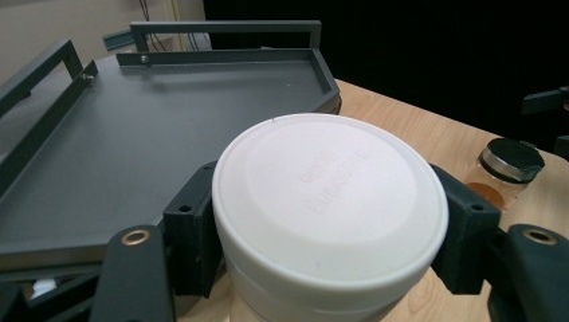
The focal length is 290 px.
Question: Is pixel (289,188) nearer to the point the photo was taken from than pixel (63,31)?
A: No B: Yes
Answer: B: Yes

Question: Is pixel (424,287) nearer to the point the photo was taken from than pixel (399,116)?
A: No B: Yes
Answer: B: Yes

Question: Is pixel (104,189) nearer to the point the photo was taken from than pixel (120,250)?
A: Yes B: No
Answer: B: No

